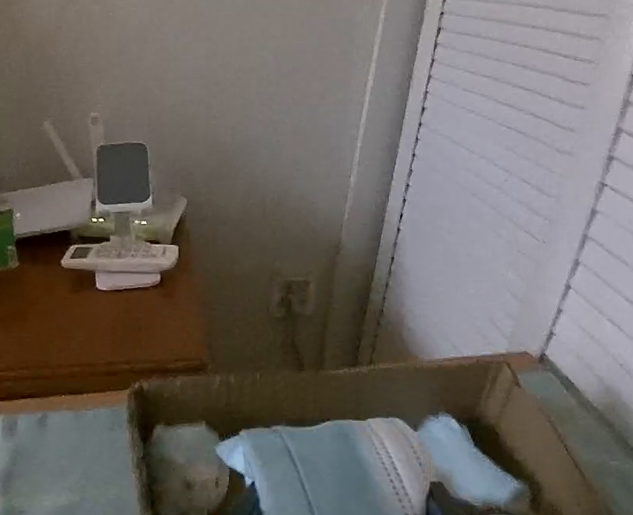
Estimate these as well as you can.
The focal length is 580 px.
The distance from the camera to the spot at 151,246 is 67.2 cm.
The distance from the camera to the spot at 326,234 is 98.6 cm.
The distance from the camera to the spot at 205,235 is 92.3 cm.
